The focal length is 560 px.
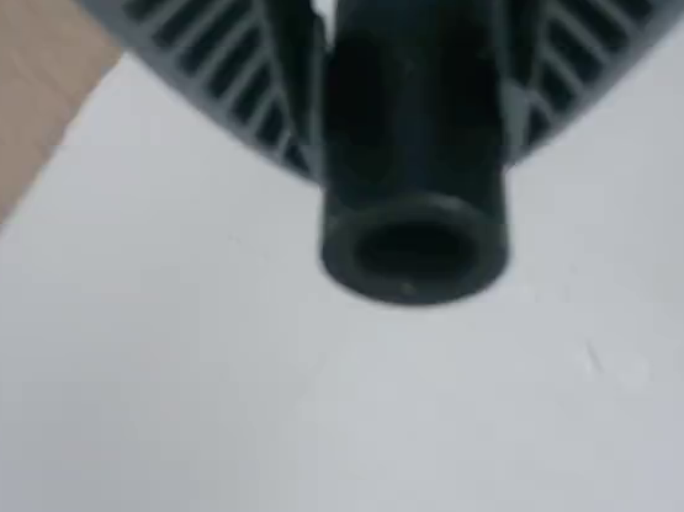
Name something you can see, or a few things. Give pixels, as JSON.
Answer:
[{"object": "black sleeve", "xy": [413, 220]}]

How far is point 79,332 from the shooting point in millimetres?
256

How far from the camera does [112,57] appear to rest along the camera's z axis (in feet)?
0.810

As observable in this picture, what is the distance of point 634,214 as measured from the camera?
0.306 metres

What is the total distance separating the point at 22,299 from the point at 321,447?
15.5cm

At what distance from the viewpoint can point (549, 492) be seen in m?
0.311

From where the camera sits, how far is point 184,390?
267mm

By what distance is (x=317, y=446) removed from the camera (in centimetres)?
28.2

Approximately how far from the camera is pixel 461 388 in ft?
0.969

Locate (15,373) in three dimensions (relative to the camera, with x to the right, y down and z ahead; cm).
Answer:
(-14.5, 5.2, 25.2)

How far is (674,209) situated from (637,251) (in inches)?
1.25

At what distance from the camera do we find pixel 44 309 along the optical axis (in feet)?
0.827

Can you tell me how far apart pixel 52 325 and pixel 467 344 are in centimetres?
20.0

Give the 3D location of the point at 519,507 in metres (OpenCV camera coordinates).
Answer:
(0.097, 0.138, 0.308)

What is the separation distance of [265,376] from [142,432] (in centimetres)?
6.2
